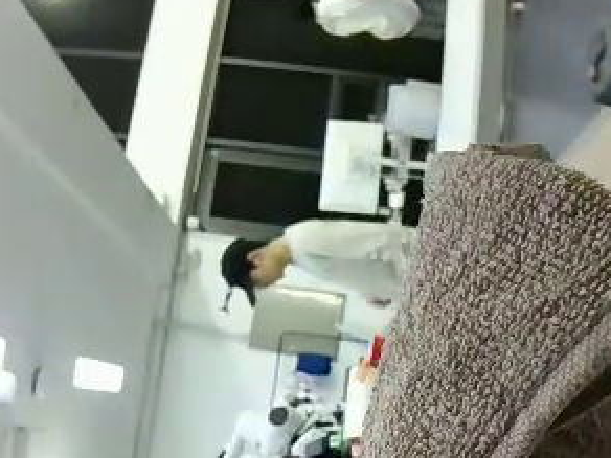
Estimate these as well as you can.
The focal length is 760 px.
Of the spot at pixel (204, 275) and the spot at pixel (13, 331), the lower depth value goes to the spot at pixel (13, 331).
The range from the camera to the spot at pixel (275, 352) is 6.26 meters.
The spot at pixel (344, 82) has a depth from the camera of 6.68 meters.
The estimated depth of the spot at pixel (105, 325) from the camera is 4.71 meters.
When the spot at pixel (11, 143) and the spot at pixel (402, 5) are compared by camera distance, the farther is the spot at pixel (402, 5).
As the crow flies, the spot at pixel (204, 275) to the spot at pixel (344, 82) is 2.09 meters.
